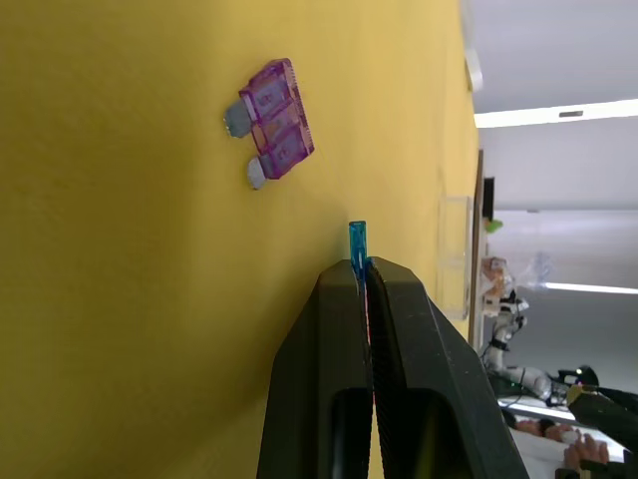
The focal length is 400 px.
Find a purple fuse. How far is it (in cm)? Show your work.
Pixel: (272, 121)
Opposite edges: (251, 78), (290, 169)
Apparent span = sqrt((290 - 251)^2 + (169 - 78)^2) = 99 px
Physical span: about 1.9 cm
Depth = focal length * physical span / apparent span = 400 * 1.9 / 99 = 7.7 cm
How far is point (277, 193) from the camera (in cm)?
8.5
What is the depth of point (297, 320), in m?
0.076
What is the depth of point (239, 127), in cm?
7.1
